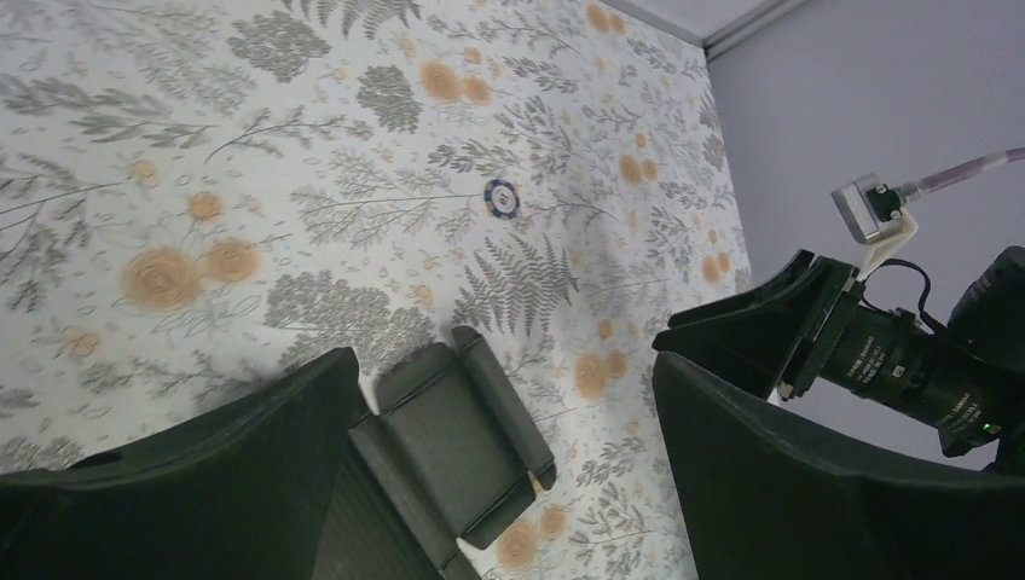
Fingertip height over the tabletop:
25 cm
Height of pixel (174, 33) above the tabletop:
0 cm
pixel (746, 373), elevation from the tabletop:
19 cm
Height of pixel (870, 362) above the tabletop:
25 cm
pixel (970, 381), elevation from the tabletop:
29 cm
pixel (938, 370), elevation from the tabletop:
28 cm
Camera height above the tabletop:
37 cm
